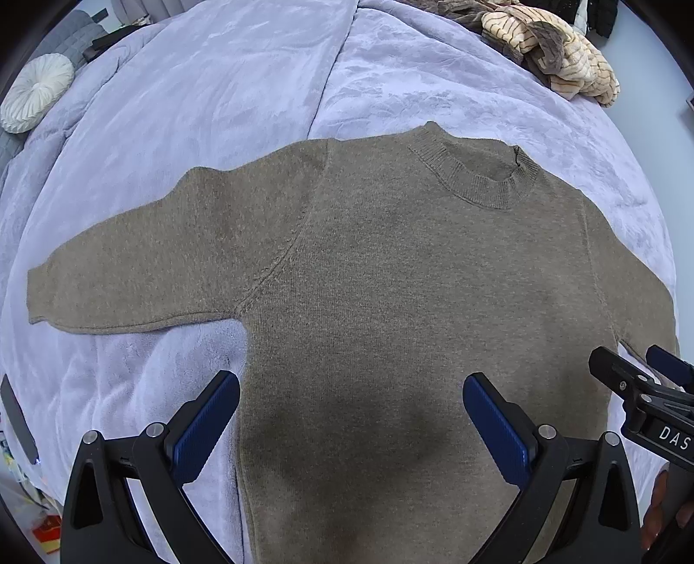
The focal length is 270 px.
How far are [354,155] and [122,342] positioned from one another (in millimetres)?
297

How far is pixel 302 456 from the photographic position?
179 millimetres

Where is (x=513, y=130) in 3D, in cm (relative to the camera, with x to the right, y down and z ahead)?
(21.0, -20.7, 24.5)

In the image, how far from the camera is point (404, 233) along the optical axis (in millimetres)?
220

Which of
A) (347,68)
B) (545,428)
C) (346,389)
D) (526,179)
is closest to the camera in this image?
(545,428)

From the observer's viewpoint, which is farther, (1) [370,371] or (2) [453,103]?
(2) [453,103]

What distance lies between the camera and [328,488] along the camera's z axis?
0.568 ft

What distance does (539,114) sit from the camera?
24.4 cm

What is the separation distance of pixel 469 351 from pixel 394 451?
102 millimetres

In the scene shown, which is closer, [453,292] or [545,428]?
[545,428]

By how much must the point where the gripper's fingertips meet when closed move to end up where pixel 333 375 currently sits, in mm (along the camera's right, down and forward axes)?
(-11, 28, 66)

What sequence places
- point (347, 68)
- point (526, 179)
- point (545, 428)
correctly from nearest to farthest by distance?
1. point (545, 428)
2. point (526, 179)
3. point (347, 68)

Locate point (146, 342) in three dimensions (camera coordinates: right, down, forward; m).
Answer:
(-0.190, 0.046, 0.195)

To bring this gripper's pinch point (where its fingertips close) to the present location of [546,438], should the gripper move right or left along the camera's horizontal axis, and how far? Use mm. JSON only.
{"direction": "right", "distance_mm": 61}

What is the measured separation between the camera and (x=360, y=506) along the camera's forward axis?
0.17 meters

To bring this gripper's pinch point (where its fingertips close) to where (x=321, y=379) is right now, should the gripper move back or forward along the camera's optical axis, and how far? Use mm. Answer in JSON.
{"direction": "forward", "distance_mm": 64}

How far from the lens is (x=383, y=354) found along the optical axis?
0.20 meters

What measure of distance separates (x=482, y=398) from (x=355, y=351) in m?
0.12

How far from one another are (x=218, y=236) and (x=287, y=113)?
0.17 metres

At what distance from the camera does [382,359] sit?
0.20 metres

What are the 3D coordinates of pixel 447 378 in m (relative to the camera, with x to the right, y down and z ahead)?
(0.079, 0.069, 0.198)

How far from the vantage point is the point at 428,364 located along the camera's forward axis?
20.1 cm

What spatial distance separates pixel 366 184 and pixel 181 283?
18.8cm

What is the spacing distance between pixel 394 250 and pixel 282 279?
0.09 meters

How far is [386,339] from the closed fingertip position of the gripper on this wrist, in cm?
7.9

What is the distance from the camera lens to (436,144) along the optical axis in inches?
8.92
